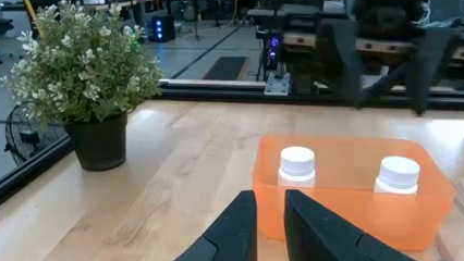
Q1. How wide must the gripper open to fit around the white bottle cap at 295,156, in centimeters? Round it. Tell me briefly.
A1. The real-world width of the white bottle cap at 295,156 is close to 3 cm.

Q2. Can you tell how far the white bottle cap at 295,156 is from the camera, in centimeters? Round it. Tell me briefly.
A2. The z-distance from the camera to the white bottle cap at 295,156 is 36 cm.

